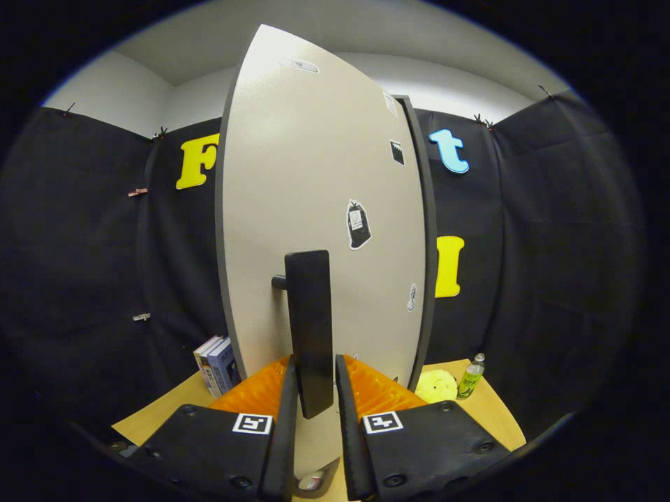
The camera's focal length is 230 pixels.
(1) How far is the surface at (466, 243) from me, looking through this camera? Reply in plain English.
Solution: From where the picture was taken, the surface at (466, 243) is about 965 millimetres away.
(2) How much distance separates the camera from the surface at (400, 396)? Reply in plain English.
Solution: The surface at (400, 396) appears at a camera distance of 81 millimetres.
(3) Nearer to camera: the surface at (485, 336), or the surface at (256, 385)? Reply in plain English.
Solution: Looking at the surface at (485, 336) and the surface at (256, 385), the camera sits closer to the surface at (256, 385).
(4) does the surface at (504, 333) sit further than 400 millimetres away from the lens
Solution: Yes.
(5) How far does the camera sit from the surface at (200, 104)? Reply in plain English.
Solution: From the lens, the surface at (200, 104) is about 906 millimetres away.
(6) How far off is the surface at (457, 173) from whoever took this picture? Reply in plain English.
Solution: The surface at (457, 173) lies at roughly 939 millimetres from the camera.
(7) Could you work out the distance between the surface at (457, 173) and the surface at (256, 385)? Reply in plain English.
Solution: The distance of the surface at (457, 173) from the surface at (256, 385) is about 1175 millimetres.
